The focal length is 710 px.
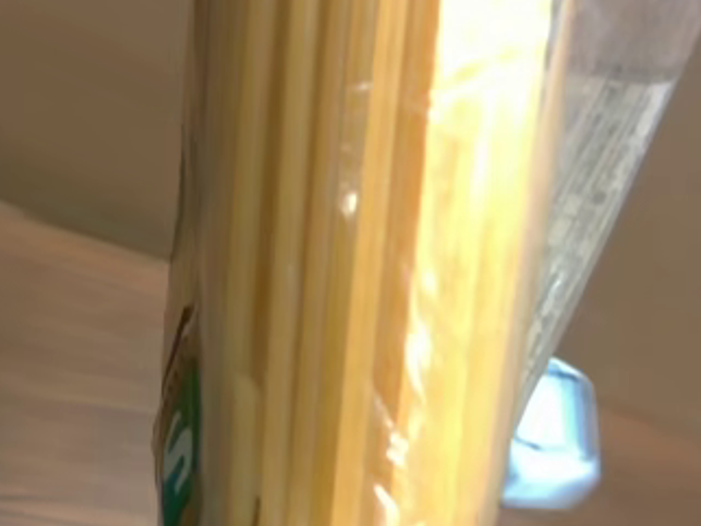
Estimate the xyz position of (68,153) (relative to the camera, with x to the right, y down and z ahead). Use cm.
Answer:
(-26.0, -10.0, 64.4)

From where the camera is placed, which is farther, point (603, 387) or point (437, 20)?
point (603, 387)

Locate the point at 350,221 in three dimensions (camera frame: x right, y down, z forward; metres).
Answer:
(0.000, -0.003, 0.062)

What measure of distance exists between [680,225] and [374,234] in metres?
0.651

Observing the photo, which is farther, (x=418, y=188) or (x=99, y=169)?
(x=99, y=169)

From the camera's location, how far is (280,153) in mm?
62

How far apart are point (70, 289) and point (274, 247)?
2.012 ft

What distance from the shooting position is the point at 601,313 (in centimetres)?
73.0

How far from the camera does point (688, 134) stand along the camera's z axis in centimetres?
58.1

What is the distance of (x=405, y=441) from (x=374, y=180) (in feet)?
0.076

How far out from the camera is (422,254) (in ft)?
0.205

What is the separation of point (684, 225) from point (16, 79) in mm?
593

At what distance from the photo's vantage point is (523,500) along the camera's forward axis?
2.195 feet

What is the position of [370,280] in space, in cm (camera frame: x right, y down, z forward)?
(0.2, 0.2, 6.2)

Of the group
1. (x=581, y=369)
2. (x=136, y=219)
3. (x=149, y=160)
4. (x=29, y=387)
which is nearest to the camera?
(x=29, y=387)

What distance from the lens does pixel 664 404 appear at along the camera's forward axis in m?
0.830

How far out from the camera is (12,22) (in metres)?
0.561

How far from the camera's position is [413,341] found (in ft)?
0.206

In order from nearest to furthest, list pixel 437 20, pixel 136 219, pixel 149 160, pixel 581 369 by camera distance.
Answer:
pixel 437 20, pixel 149 160, pixel 136 219, pixel 581 369

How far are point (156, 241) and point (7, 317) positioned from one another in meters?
0.166

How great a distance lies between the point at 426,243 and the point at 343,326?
1.0 cm

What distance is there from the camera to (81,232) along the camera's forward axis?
67.1cm

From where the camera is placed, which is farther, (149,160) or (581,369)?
(581,369)
